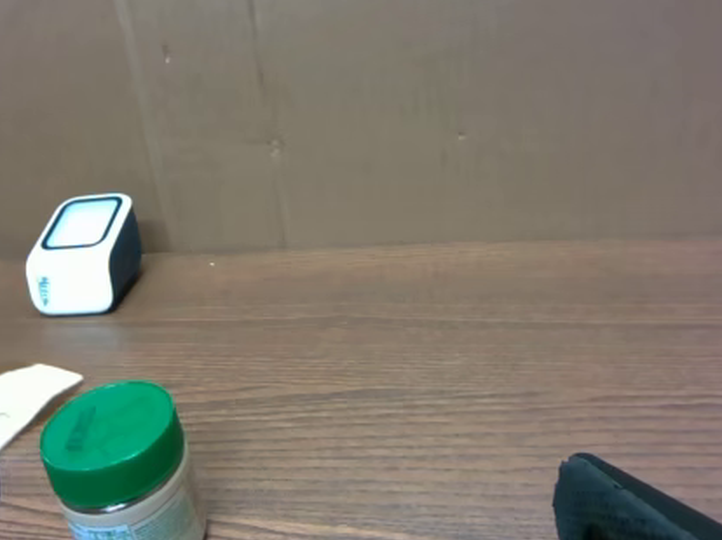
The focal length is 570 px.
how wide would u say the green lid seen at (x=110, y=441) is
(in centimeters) about 6.2cm
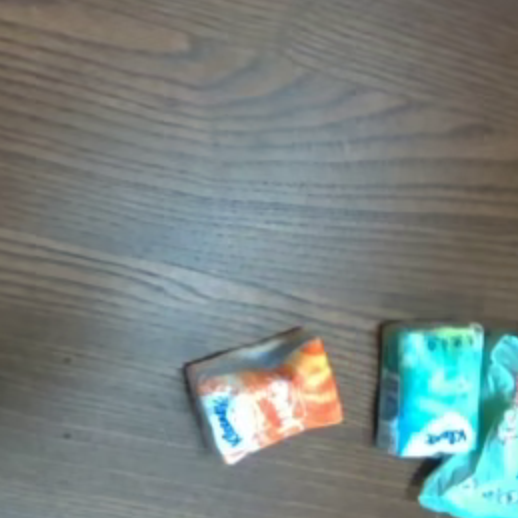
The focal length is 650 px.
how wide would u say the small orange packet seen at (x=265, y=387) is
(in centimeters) about 7.3cm
